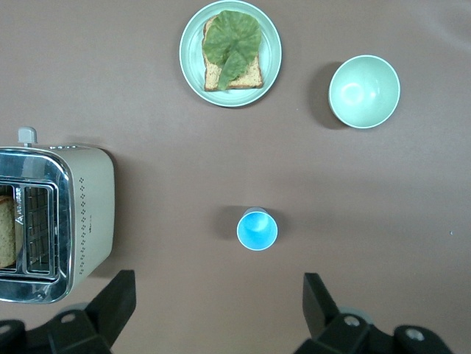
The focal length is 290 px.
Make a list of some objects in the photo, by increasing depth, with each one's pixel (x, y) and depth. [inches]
1. white toaster: [57, 203], 17.2 in
2. bread slice: [7, 235], 17.3 in
3. green lettuce leaf: [232, 40], 21.4 in
4. bread slice: [252, 78], 22.1 in
5. mint green plate: [190, 59], 22.2 in
6. mint green bowl: [364, 91], 22.6 in
7. blue cup: [257, 230], 23.7 in

